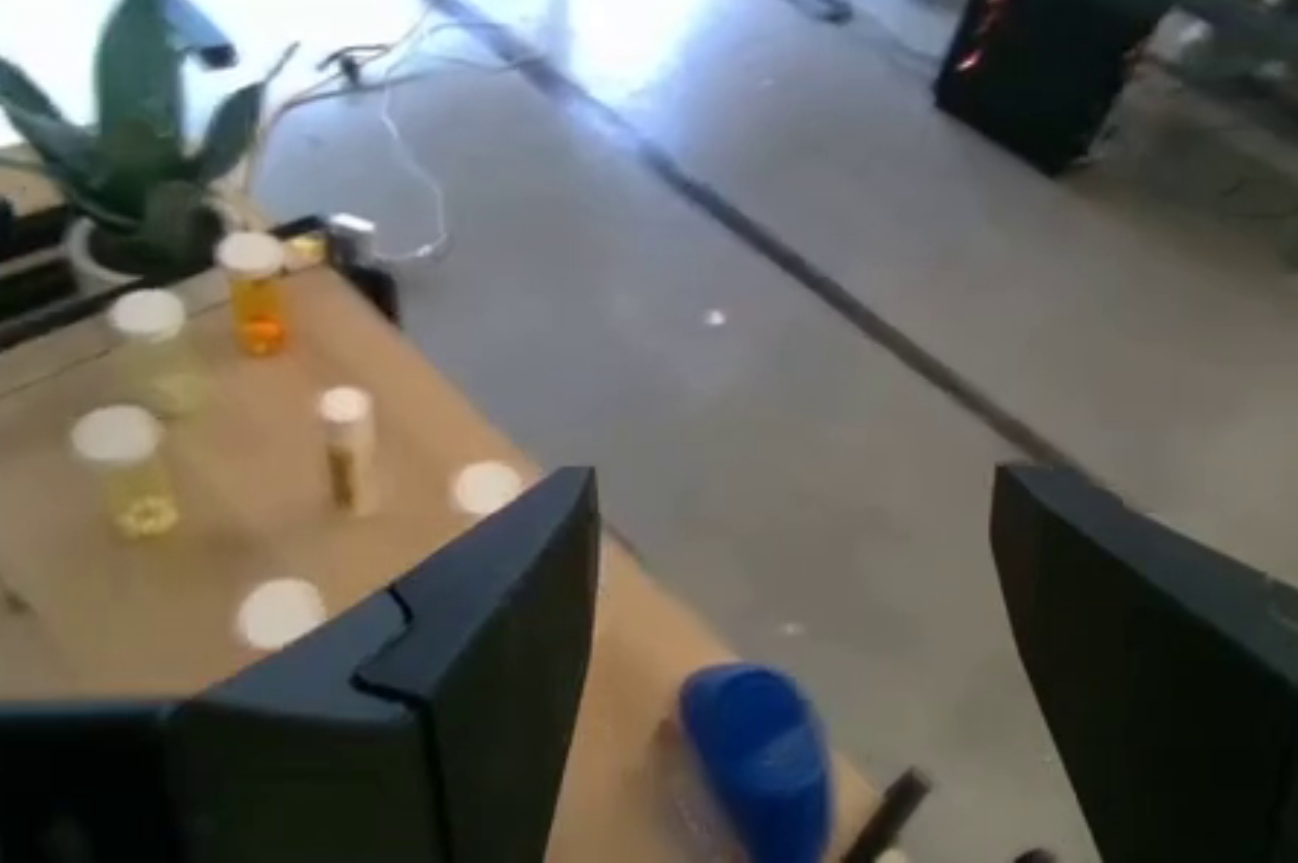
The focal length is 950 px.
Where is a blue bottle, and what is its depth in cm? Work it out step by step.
Pixel: (756, 753)
Endpoints: (711, 787), (823, 737)
Size in pixels = sqrt((823 - 711)^2 + (787 - 737)^2) = 123 px
Actual size: about 3.8 cm
Depth = focal length * actual size / size in pixels = 950 * 3.8 / 123 = 29.3 cm
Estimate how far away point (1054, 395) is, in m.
2.09
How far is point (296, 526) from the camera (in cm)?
41.0
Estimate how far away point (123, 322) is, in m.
0.39
